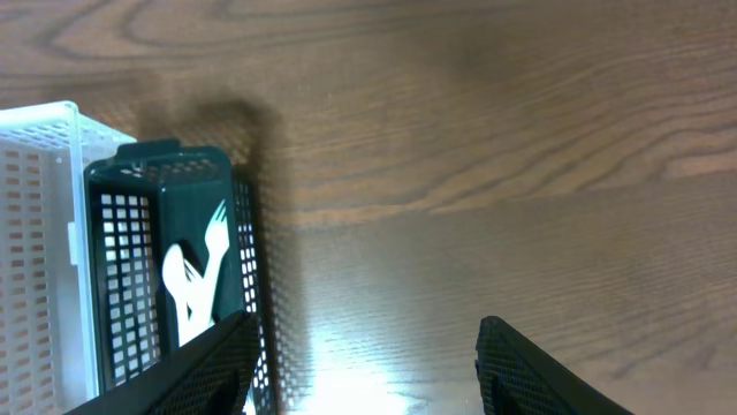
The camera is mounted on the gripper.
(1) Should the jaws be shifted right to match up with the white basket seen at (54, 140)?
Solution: no
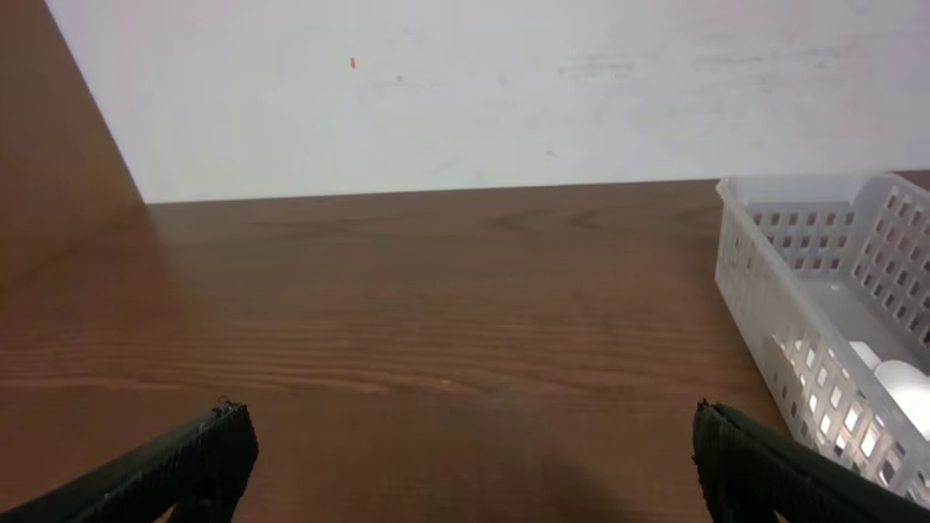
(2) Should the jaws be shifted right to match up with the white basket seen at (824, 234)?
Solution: yes
